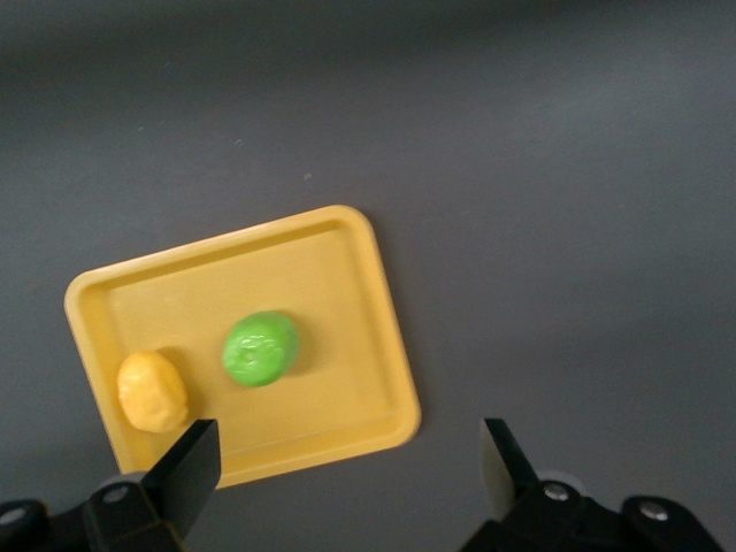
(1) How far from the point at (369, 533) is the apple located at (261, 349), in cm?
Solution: 26.7cm
